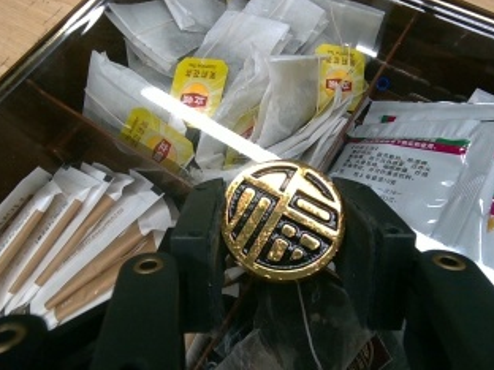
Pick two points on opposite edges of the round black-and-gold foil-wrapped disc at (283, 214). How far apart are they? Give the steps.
Real size ≈ 3.0 cm
Edges: (283, 162), (283, 280)
Apparent size = 280 - 162 = 118 px
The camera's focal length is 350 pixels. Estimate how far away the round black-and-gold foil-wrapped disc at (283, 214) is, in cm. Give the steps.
Distance from the camera = focal length · real size / apparent size = 350 · 3.0 / 118 = 8.9 cm
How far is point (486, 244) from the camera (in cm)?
12.9
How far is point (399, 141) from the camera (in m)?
0.155
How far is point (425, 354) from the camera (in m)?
0.065
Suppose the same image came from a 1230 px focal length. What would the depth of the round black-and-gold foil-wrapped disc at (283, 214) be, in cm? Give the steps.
Distance from the camera = focal length · real size / apparent size = 1230 · 3.0 / 118 = 31.3 cm
